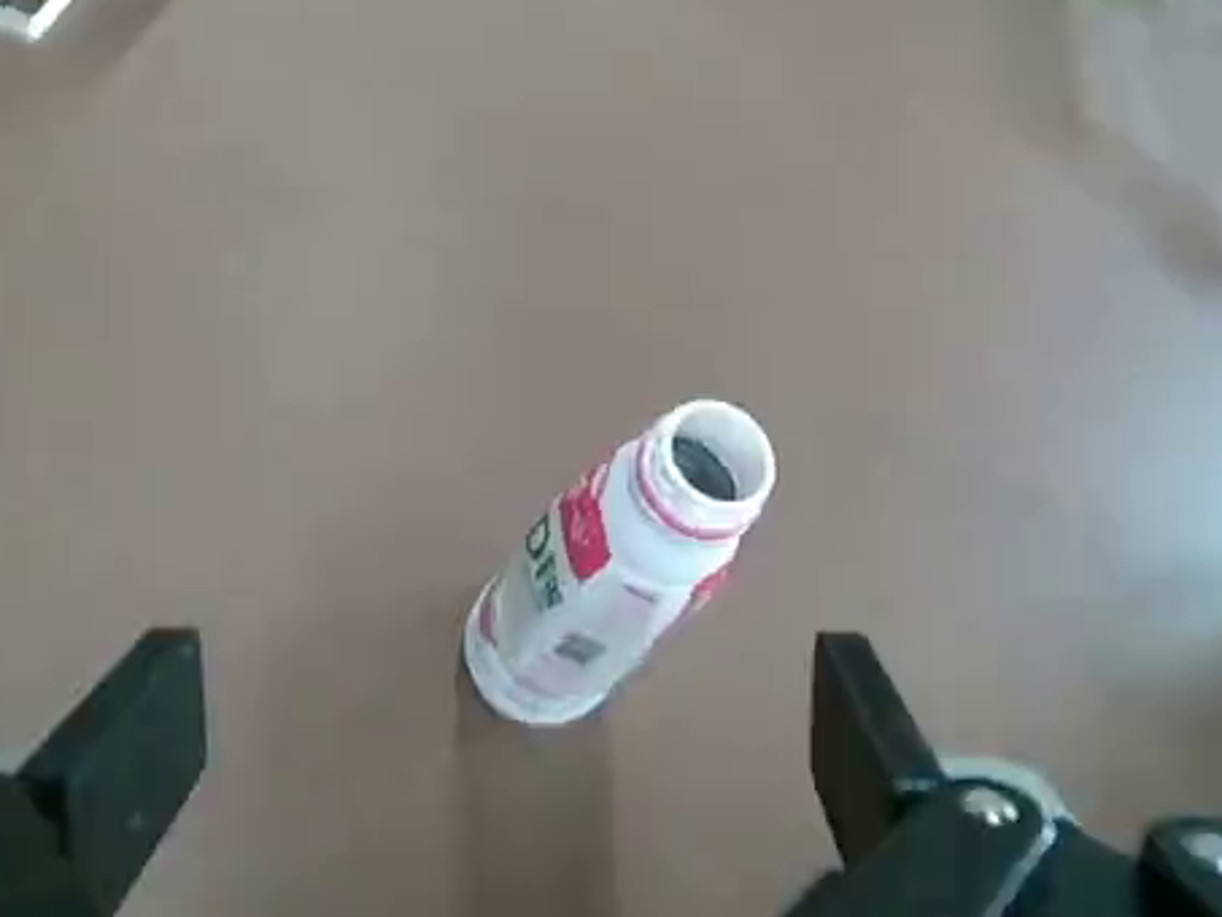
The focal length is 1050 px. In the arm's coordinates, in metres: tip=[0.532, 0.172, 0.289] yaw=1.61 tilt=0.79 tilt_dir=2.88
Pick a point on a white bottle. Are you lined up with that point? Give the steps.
White bottle: pixel (635, 548)
Spot straight below the gripper: (338, 883)
Offset right in the image ≈ 0.063 m
Offset up in the image ≈ 0.075 m
Image right, in the arm's axes = (cos(yaw), sin(yaw)) = (cos(1.61), sin(1.61)) = (-0.039, 0.999)
Image up, in the arm's axes = (-sin(yaw), cos(yaw)) = (-0.999, -0.039)
Move = offset right · image right + offset up · image up = 0.063 · (-0.039, 0.999) + 0.075 · (-0.999, -0.039) = (-0.077, 0.060) m
Target = tip + move = (0.532, 0.172) + (-0.077, 0.060) = (0.455, 0.232) m
Length of the move = √((-0.077)² + 0.060²) = 0.098 m
Lined up (within 0.02 m)? 0.098 ≥ 0.02, so no
